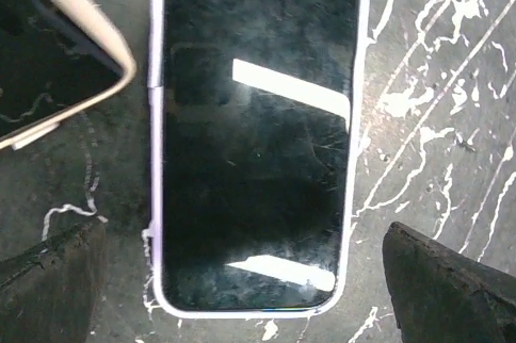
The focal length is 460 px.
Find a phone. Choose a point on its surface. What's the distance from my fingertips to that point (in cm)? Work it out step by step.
Where the fingertips would meet: pixel (243, 232), depth ≈ 14.9 cm
Phone: pixel (257, 38), depth ≈ 16.2 cm
Forward = object depth − fingertip depth = 16.2 − 14.9 = 1.3 cm
Right of the fingertips ≈ 0.5 cm
Down from the fingertips ≈ -6.6 cm
Total distance = √(forward² + right² + down²) = √(1.3² + 0.5² + (-6.6)²) = 6.7 cm
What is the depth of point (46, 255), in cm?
10.8
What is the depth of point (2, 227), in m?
0.175
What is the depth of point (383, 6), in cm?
17.7
